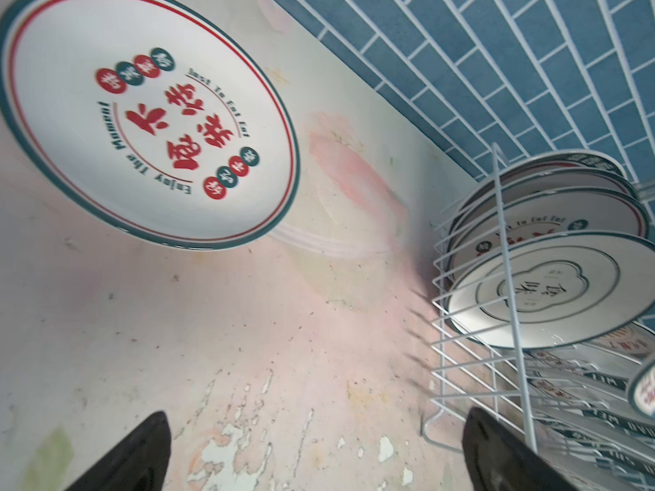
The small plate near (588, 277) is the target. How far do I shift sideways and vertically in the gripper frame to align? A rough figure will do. 29 cm right and 8 cm down
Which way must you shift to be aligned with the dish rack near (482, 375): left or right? right
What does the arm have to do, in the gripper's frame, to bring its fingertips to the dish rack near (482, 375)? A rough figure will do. 24 cm right, 24 cm down and 23 cm forward
